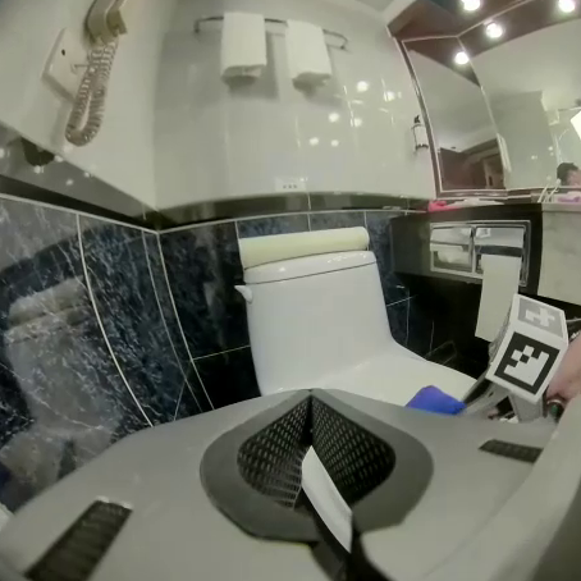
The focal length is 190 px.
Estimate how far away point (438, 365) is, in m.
0.398
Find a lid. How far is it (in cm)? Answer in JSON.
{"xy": [289, 269], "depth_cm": 42.9}
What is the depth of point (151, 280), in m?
0.379
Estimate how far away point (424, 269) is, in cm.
63.9
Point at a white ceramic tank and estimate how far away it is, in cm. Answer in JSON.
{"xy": [318, 316], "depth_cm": 45.4}
